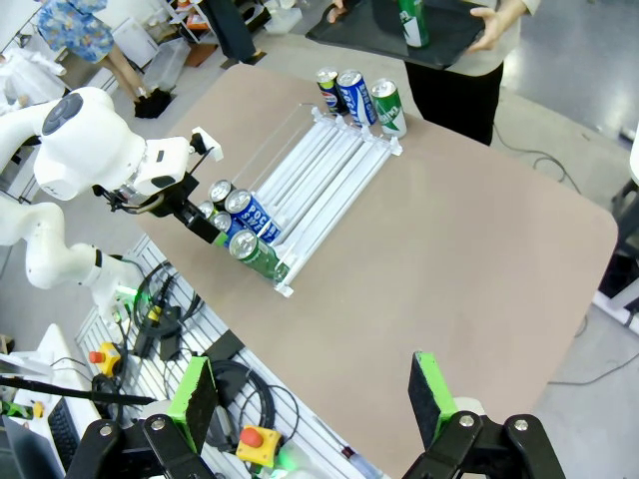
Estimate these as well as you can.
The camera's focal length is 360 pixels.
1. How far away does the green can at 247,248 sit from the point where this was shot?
58.2 cm
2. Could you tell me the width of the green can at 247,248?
4.7 cm
